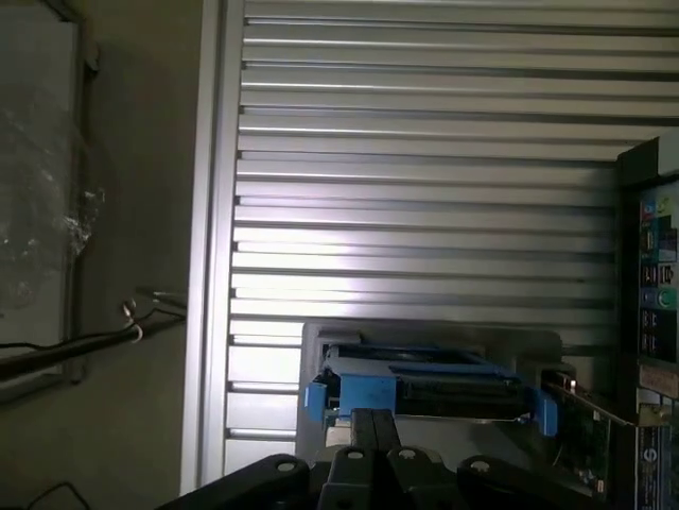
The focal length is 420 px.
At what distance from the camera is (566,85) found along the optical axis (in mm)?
357

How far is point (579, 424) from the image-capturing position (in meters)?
0.284

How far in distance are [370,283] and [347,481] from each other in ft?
0.861

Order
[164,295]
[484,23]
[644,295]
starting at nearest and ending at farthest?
[644,295] < [484,23] < [164,295]

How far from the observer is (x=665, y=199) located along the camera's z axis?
12.02 inches

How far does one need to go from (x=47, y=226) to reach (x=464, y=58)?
109.4 cm

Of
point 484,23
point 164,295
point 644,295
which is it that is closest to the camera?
point 644,295

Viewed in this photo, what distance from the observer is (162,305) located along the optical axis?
1.168 m

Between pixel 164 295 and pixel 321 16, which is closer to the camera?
pixel 321 16

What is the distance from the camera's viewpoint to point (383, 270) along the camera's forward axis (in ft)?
1.159

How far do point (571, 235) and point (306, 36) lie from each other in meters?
0.287

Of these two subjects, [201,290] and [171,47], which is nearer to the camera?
[201,290]

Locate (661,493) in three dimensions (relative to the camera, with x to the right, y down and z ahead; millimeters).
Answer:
(251, 181, 322)

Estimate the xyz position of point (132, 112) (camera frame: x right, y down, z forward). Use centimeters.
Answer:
(-60.3, -43.1, 120.9)

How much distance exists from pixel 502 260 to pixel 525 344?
7.2 centimetres

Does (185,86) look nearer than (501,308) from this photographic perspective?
No

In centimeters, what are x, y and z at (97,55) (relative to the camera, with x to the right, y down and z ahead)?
(-71.7, -60.5, 122.5)

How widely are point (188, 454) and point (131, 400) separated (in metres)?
0.968

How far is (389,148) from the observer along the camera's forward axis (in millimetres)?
359

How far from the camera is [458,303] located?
1.149 ft

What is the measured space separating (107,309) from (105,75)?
0.689m

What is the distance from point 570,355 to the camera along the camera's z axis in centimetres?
34.9

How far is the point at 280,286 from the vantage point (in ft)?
1.167
